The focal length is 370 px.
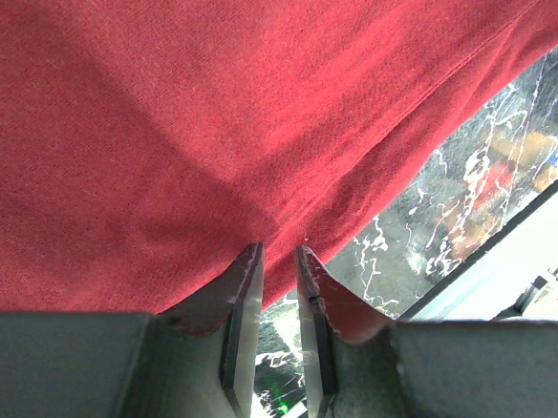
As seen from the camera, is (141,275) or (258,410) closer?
(141,275)

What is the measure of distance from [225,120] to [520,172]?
315mm

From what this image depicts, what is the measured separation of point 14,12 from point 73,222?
0.192 feet

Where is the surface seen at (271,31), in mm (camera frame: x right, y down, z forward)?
(-2, -52, 108)

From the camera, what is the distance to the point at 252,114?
0.125m

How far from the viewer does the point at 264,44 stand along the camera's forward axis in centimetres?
11.0

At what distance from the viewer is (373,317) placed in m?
0.078

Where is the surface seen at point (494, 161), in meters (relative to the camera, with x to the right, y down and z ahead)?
(0.166, -0.036, 0.282)

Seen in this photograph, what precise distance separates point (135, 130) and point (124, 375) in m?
0.086

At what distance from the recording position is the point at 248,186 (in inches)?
5.68

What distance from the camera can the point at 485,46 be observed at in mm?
164

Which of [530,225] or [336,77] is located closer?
[336,77]

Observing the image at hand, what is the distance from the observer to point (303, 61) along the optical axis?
123 mm

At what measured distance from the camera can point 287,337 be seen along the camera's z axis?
278 mm

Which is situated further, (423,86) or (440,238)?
(440,238)

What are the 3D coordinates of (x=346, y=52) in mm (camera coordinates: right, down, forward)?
(24, -56, 132)

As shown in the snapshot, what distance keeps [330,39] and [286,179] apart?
5.5 cm

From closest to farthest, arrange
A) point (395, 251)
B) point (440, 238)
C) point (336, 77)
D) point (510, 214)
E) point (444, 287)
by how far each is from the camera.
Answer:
point (336, 77)
point (395, 251)
point (440, 238)
point (510, 214)
point (444, 287)

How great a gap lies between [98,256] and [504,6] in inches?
7.41

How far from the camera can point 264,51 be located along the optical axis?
11.1 centimetres

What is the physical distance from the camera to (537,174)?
0.365m

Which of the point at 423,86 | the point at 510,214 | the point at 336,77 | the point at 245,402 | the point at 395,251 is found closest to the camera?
the point at 245,402

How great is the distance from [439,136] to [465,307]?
49.9 centimetres
